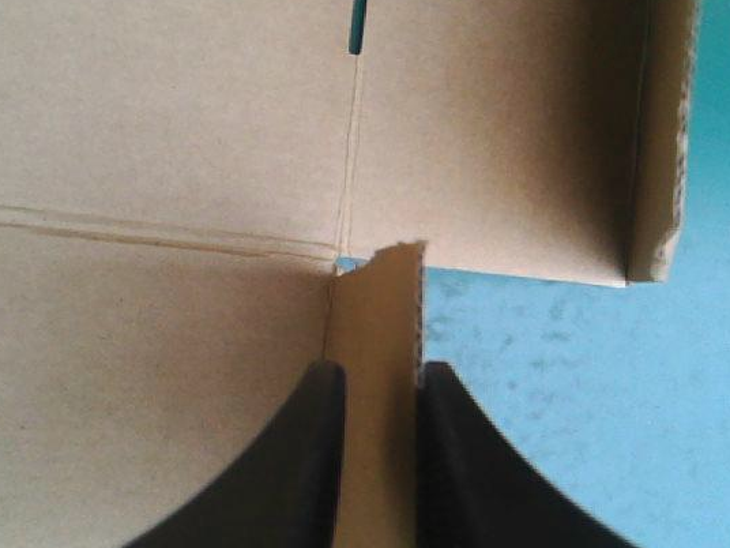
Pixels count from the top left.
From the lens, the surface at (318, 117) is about 19.4 cm away.
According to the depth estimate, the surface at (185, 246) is 18.1 cm from the camera.
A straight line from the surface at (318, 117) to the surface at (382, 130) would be 2.0 cm long.
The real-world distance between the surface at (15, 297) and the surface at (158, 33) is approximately 7.7 cm.
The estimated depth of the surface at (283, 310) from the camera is 19.1 cm.
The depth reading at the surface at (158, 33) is 17.9 cm.
